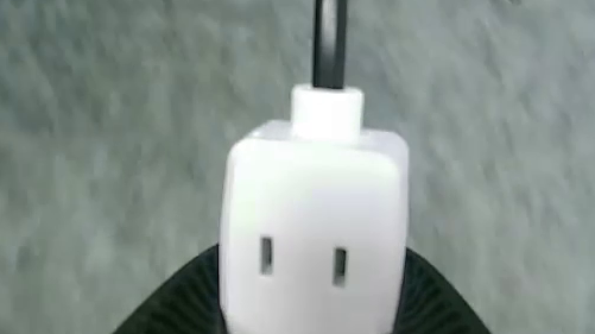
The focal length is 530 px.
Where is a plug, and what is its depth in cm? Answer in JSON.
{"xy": [314, 219], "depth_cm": 10.0}
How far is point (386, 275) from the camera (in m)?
0.102
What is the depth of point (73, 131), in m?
0.142
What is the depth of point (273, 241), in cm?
10.2
